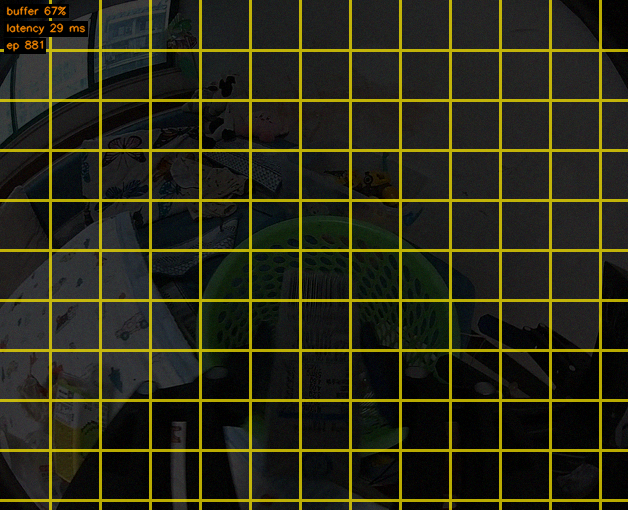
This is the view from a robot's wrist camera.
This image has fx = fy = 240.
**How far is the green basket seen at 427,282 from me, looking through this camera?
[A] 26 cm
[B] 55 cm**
A

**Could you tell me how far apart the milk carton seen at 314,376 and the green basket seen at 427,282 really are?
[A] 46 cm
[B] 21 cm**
B

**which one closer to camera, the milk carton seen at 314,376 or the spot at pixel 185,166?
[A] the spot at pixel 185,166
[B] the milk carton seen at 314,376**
B

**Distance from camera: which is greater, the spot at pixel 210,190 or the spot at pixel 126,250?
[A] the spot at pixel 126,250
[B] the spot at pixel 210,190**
B

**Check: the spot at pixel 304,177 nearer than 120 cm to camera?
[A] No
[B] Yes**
B

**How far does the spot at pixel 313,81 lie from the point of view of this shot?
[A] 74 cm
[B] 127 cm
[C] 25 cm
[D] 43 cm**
A

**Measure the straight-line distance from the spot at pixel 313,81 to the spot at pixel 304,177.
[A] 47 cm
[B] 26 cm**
A

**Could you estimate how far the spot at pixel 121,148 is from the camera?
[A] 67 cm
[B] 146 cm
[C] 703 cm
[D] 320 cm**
A

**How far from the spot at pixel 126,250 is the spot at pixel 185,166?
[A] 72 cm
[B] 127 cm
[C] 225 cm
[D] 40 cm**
A

